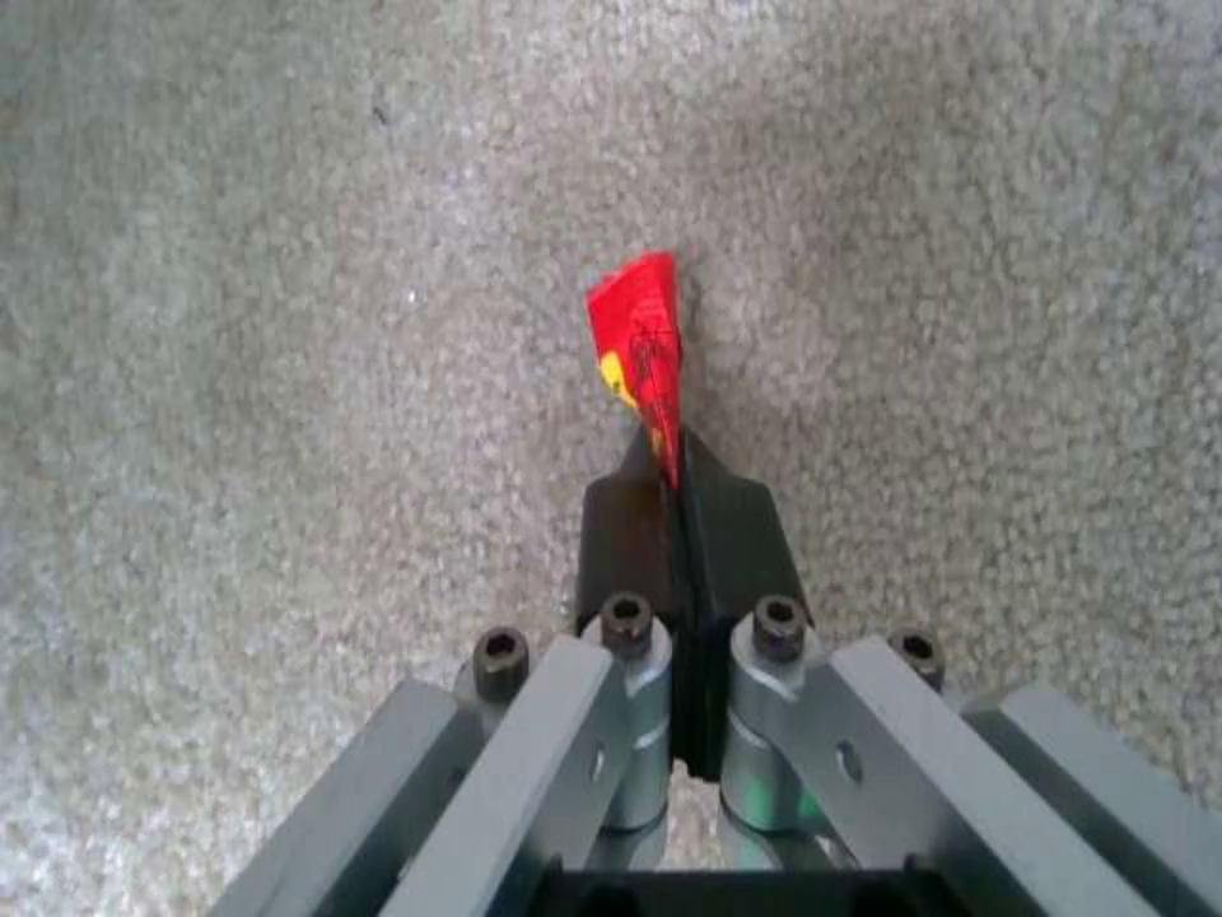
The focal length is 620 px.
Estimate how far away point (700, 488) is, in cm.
11.4
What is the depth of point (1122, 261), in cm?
11.8
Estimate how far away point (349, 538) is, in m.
0.14
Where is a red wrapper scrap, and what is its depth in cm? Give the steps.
Location: (643, 352)
Edge pixels: (600, 374), (680, 368)
Size in pixels = √((680 - 600)² + (374 - 368)²) = 80 px
True size ≈ 1.6 cm
Depth = focal length × true size / size in pixels = 620 × 1.6 / 80 = 12.4 cm
